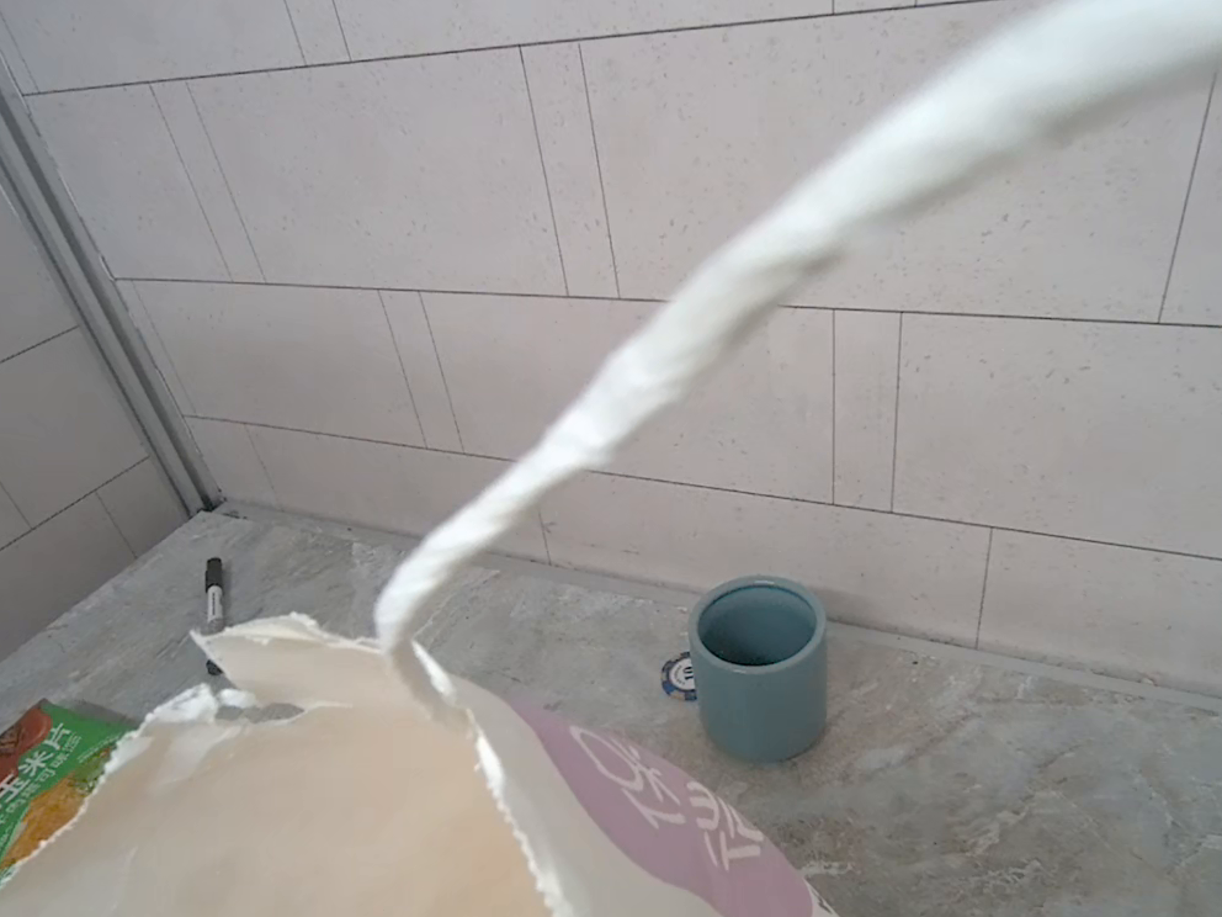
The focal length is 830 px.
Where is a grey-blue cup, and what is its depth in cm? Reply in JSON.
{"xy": [753, 621], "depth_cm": 48.8}
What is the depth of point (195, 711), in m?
0.14
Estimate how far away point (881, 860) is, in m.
0.42
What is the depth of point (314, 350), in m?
0.66
